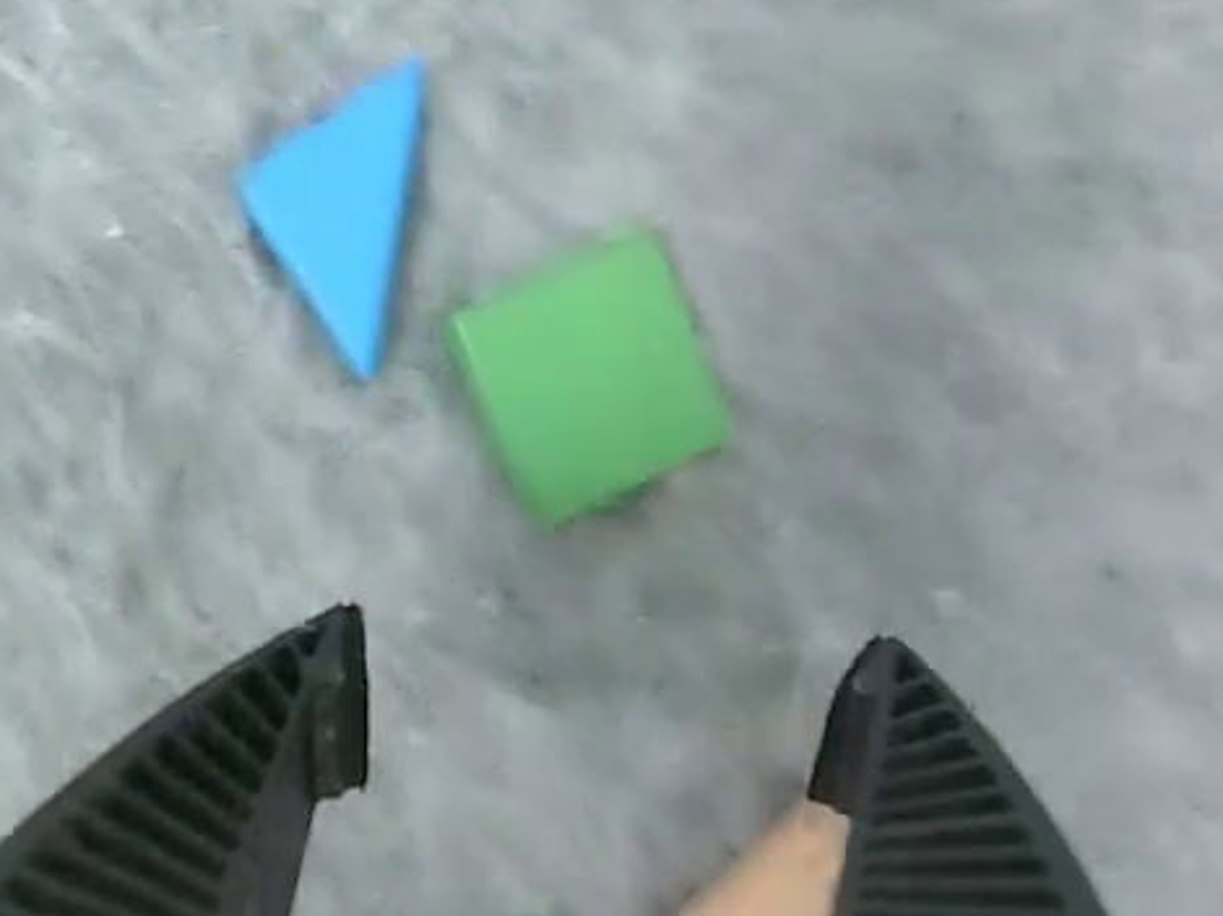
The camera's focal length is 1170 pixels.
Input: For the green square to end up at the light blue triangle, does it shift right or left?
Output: Left.
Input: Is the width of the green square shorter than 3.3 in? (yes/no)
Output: Yes.
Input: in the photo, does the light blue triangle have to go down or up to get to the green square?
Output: Down.
